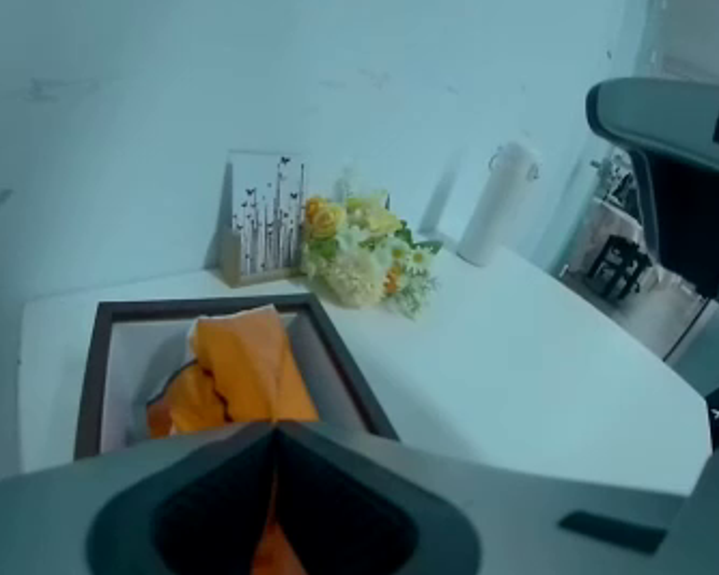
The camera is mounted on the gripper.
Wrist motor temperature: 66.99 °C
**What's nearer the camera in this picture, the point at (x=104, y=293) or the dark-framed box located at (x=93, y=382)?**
The dark-framed box located at (x=93, y=382)

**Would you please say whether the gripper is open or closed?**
It looks closed

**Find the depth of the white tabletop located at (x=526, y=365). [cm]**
39.9 cm

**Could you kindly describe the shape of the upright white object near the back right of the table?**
It is a tall, slim cylinder.

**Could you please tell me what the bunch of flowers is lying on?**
The white tabletop

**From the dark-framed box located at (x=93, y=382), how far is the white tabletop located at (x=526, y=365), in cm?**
43.5 cm

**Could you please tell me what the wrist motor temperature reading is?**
The wrist motor temperature is 66.99 °C.

